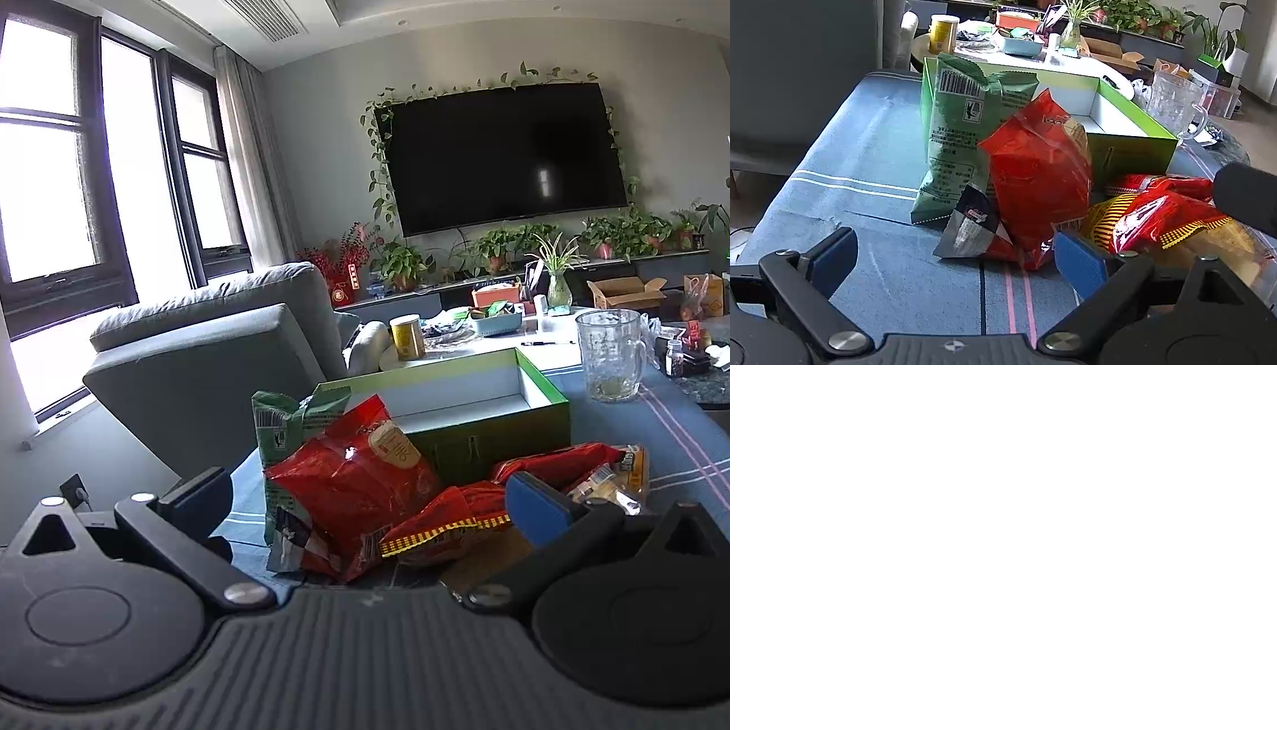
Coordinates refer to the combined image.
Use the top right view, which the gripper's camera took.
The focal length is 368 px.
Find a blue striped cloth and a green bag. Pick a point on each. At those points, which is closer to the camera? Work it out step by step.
Blue striped cloth: at (876, 163), depth ≈ 36.6 cm
Green bag: at (959, 133), depth ≈ 27.5 cm
Depths: 27.5 < 36.6
Answer: green bag
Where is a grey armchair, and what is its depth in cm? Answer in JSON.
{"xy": [773, 35], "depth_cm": 59.6}
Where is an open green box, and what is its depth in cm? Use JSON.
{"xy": [1131, 143], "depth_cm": 34.3}
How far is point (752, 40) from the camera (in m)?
0.598
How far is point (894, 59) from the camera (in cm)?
83.8
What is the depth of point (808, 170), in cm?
33.7
